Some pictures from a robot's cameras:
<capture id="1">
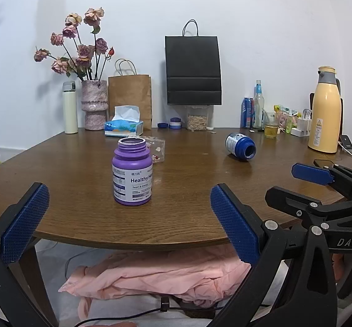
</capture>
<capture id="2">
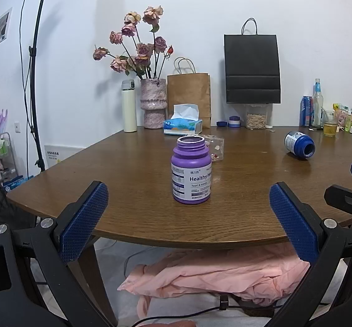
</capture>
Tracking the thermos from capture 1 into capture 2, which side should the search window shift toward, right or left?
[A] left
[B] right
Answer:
B
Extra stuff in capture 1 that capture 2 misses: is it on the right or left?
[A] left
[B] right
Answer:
B
